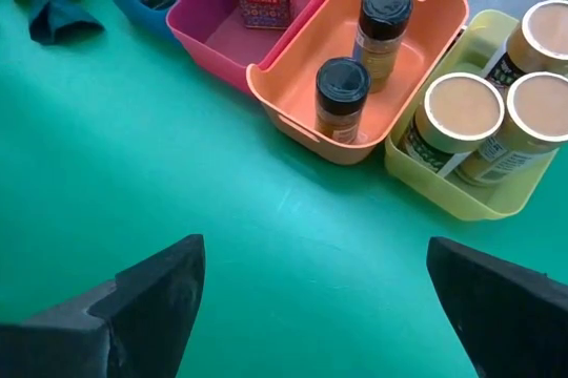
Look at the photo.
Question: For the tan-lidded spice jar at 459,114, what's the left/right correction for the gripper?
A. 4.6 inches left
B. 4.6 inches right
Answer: B

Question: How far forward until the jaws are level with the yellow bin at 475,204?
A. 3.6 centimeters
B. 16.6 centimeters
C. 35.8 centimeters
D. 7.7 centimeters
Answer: B

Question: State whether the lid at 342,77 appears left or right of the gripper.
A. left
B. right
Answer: B

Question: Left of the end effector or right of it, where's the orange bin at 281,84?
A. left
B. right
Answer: A

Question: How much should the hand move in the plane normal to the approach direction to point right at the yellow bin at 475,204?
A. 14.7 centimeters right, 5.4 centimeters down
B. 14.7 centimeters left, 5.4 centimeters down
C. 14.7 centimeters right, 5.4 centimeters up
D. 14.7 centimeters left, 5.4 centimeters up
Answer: A

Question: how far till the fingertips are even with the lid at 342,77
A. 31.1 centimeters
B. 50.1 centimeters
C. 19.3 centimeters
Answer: C

